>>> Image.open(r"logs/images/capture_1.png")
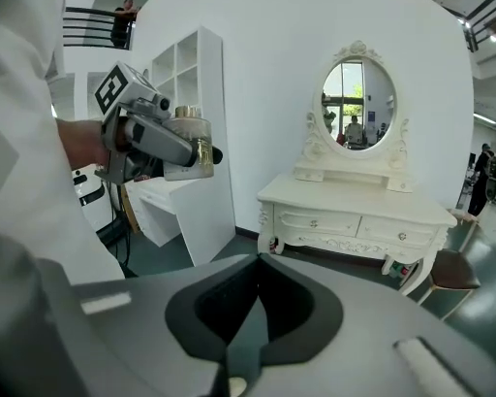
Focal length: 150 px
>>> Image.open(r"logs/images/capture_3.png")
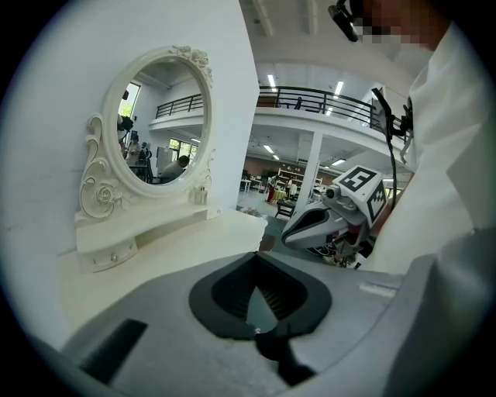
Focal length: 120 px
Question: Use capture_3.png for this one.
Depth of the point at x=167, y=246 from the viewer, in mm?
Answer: Estimated at 368 mm.

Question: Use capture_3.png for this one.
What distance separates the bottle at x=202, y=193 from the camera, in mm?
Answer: 612 mm or so.

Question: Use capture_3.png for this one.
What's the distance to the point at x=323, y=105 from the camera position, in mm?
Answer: About 2325 mm.

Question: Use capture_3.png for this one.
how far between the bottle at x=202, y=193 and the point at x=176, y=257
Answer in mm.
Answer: Somewhere around 357 mm.

